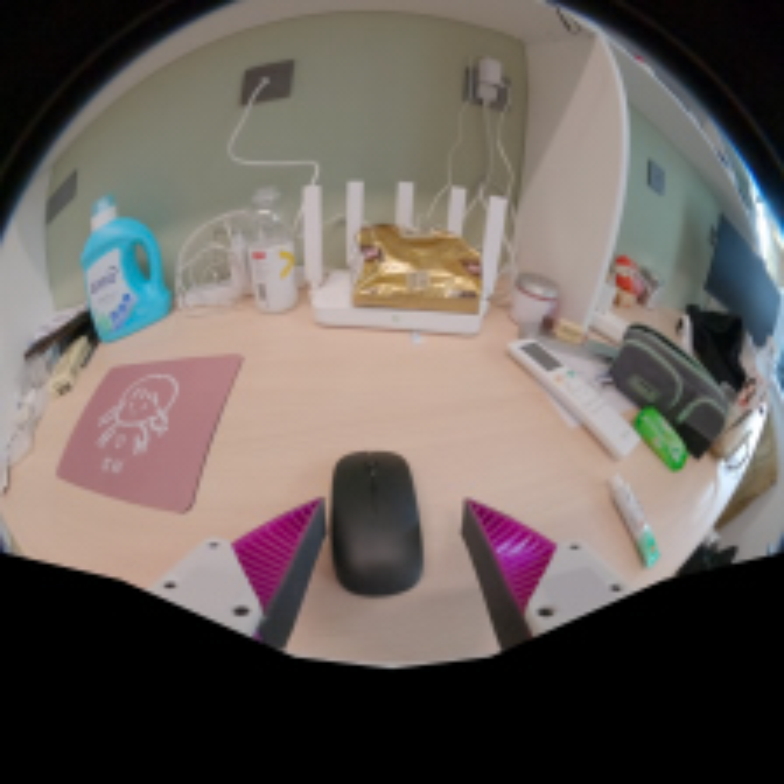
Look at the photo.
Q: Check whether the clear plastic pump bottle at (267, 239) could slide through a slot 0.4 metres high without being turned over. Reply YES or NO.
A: YES
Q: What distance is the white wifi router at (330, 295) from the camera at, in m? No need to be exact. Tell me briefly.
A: Close to 0.39 metres.
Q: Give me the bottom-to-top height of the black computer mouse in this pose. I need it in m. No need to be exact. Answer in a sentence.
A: Its top is 0.03 metres up.
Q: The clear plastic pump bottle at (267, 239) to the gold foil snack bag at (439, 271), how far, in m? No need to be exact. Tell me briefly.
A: 0.23 metres
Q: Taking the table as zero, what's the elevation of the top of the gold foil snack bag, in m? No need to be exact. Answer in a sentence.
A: Its top is 0.12 metres up.
